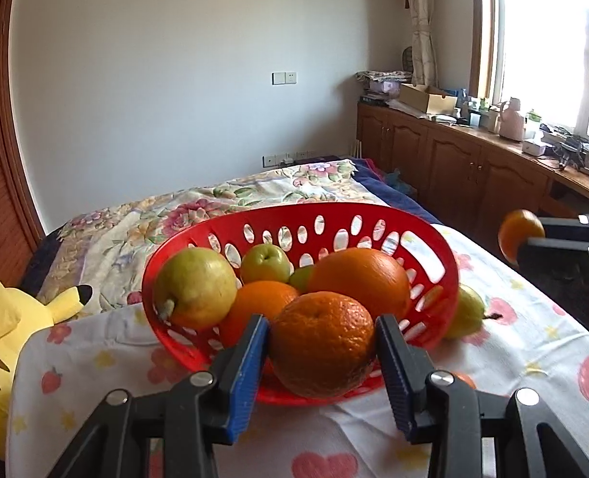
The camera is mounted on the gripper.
**Question:** how far is it the mandarin at 323,344 to the red basket at 442,258
(A) 3.6 inches (B) 1.9 inches (C) 6.6 inches
**Answer:** C

**Question:** Give me the depth of the red basket at 442,258.
(A) 8.7 inches (B) 15.6 inches
**Answer:** A

**Question:** How far does the point at 494,388 lie from the point of view of this shot?
(A) 2.1 inches (B) 15.5 inches (C) 4.1 inches (D) 8.0 inches
**Answer:** D

**Question:** quick check: the point at 261,154 or the mandarin at 323,344 closer to cam?
(A) the point at 261,154 (B) the mandarin at 323,344
**Answer:** B

**Question:** I'd like to know which is nearer the camera: the point at 354,94 or the point at 148,374.
(A) the point at 148,374 (B) the point at 354,94
**Answer:** A

